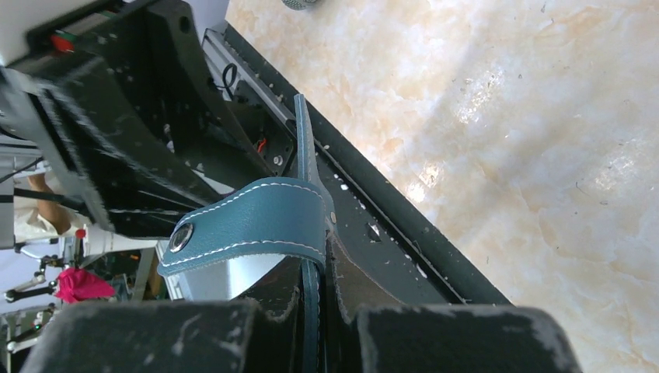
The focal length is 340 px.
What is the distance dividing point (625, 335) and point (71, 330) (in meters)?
0.275

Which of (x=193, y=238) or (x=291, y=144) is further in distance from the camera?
(x=291, y=144)

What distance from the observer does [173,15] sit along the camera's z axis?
0.154 meters

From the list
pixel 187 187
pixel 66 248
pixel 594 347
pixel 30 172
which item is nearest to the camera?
pixel 187 187

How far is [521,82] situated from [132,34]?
0.812 feet

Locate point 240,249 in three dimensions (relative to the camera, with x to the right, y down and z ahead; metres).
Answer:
(-0.022, 0.015, 0.084)

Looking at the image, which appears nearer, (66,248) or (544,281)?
(544,281)

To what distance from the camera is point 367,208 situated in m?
0.358

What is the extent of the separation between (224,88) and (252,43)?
0.299 ft

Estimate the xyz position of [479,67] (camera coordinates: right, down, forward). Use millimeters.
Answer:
(119, -97, 267)

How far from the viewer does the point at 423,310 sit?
0.109 ft

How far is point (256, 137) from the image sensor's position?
0.485 m

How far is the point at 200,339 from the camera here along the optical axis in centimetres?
3.1

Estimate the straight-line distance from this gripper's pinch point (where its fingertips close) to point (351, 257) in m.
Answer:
0.227

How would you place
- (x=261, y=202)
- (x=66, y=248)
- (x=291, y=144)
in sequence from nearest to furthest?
(x=261, y=202) < (x=291, y=144) < (x=66, y=248)

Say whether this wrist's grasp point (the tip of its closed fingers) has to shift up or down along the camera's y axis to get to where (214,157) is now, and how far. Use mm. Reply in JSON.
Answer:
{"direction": "up", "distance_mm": 39}

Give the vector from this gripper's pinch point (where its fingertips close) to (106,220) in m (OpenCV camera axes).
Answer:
(-0.111, -0.004, 0.022)

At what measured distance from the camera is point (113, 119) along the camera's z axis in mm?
131

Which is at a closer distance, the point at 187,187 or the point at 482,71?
the point at 187,187

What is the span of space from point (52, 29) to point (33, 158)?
67.8 cm

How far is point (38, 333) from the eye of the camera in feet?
8.783

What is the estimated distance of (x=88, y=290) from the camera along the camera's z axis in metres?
2.349

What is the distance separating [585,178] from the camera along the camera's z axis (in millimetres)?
215

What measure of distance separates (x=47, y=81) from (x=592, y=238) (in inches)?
11.37

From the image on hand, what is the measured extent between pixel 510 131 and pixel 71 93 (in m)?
0.262

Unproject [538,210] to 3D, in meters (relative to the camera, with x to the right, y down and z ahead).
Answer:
(0.147, 0.016, 0.235)

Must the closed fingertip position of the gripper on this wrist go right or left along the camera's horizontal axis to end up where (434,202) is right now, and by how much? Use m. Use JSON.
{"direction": "right", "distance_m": 0.096}
